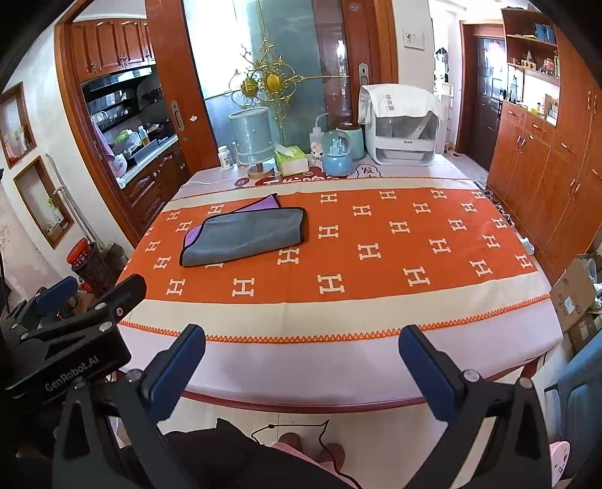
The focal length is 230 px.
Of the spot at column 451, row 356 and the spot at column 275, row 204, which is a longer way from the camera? the spot at column 275, row 204
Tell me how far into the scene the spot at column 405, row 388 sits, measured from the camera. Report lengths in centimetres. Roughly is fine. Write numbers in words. twenty-eight centimetres
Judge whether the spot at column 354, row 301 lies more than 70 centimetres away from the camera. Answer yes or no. no
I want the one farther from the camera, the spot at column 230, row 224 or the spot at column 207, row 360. the spot at column 230, row 224
